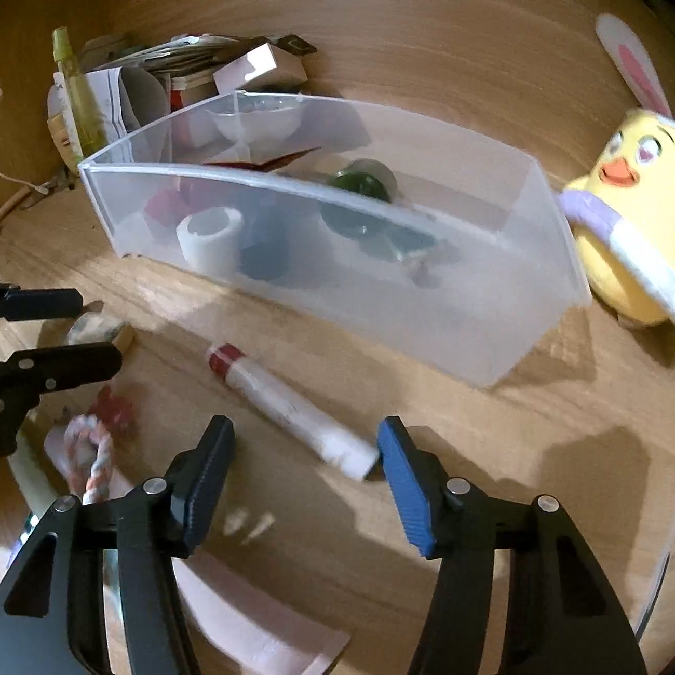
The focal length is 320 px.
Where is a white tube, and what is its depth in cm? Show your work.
Location: (282, 404)
Opposite edges: (279, 424), (300, 395)
Size in the image = sqrt((300 - 279)^2 + (424 - 395)^2) = 36 px
Real size ≈ 1.5 cm
Distance from the camera = focal length * real size / size in the image = 320 * 1.5 / 36 = 13.3 cm
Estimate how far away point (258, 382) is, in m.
0.131
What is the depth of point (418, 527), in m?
0.068
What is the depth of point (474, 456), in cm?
12.2
